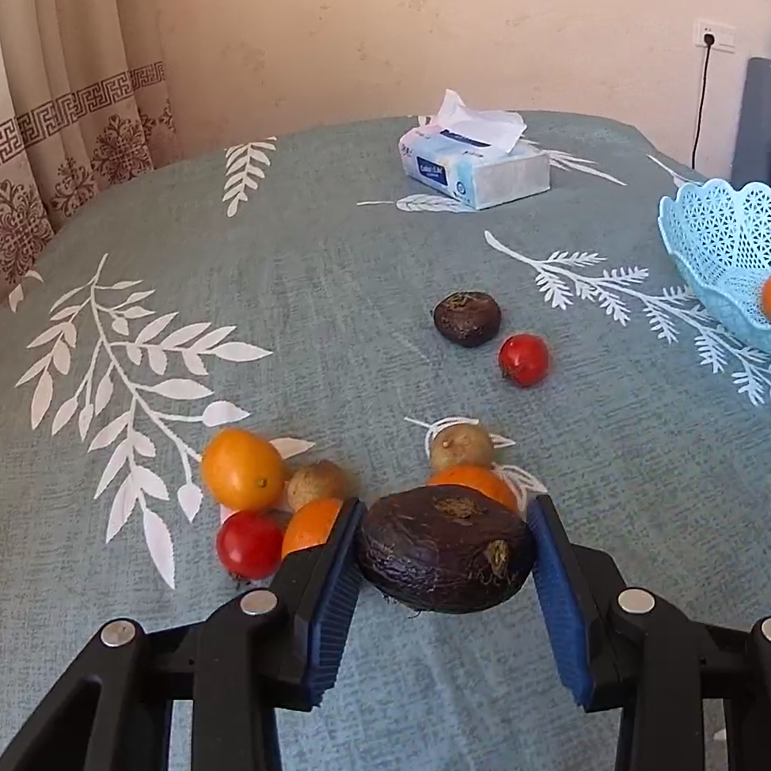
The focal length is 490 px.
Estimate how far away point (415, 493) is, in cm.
11.3
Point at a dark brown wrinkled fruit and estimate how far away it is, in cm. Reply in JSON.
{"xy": [443, 547], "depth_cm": 9.8}
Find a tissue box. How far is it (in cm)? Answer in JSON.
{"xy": [475, 167], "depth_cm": 38.2}
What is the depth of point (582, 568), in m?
0.089
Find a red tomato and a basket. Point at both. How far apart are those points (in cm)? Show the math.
Red tomato: pixel (522, 358), depth ≈ 25.3 cm
Basket: pixel (728, 233), depth ≈ 34.6 cm
Offset across the image ≈ 22.7 cm
Depth offset = 34.6 − 25.3 = 9.3 cm
Total distance = √(offset across the image² + depth offset²) = √(22.7² + 9.3²) = 24.5 cm
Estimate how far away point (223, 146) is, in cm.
102.5
